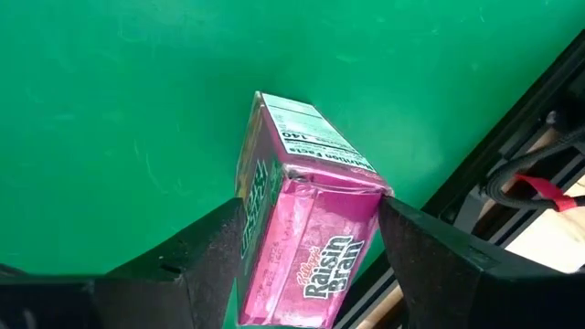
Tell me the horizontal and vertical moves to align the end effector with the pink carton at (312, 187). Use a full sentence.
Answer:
The gripper is lined up with the pink carton at (312, 187) once it moves 0.003 m to the left and 0.012 m up.
